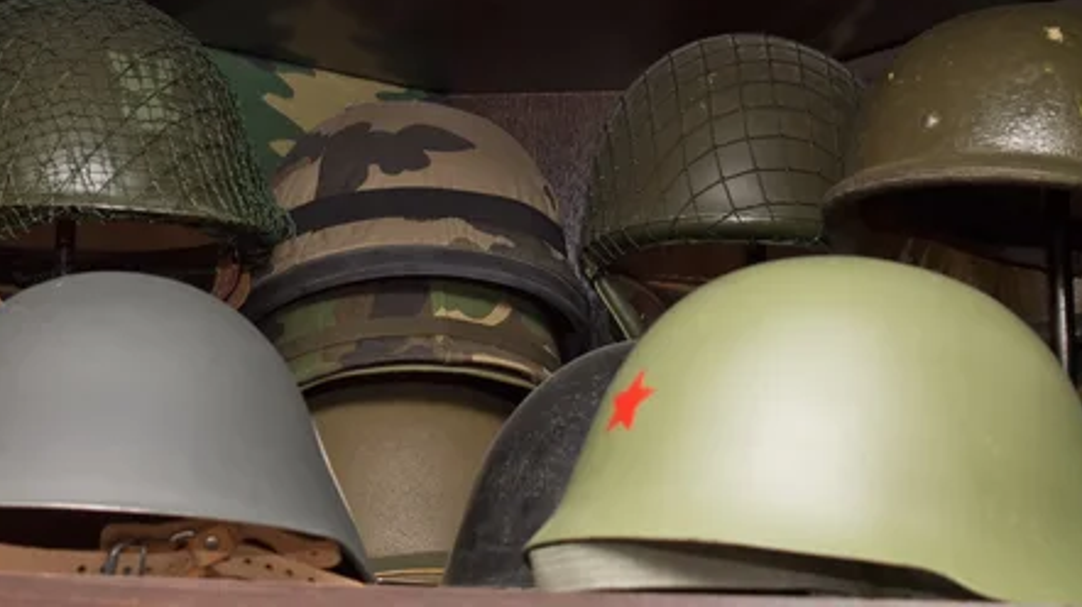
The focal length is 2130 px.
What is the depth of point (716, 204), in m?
1.802
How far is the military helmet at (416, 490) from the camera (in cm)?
185.4
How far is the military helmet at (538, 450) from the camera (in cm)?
153.4
